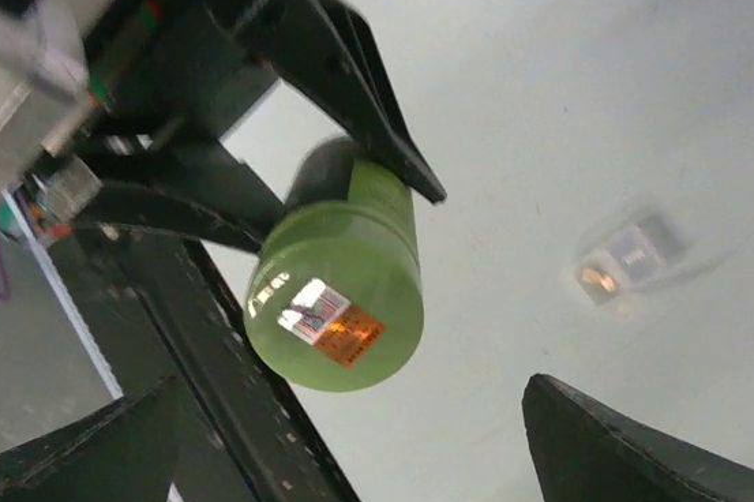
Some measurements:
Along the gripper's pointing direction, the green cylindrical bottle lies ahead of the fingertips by 2.0 cm.
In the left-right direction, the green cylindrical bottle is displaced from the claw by 0.4 cm left.
